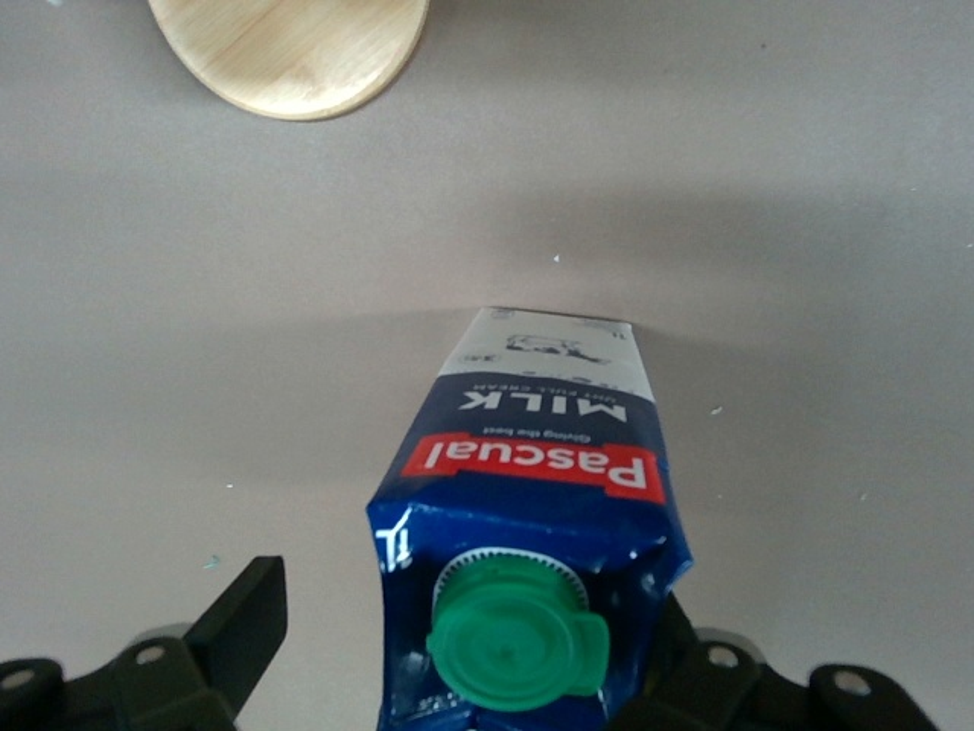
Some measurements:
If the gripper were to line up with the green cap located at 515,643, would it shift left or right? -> right
